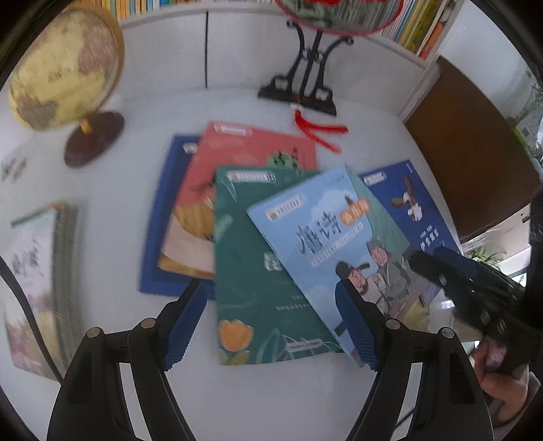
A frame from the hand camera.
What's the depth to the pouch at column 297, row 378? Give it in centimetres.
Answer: Not in frame.
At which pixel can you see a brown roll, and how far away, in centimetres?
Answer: Not in frame.
Of pixel column 391, row 274 and pixel column 119, row 326, which has the smaller depth?
Answer: Pixel column 119, row 326.
checking depth order, pixel column 383, row 248 or pixel column 230, row 82 nearer the camera?
Answer: Pixel column 383, row 248.
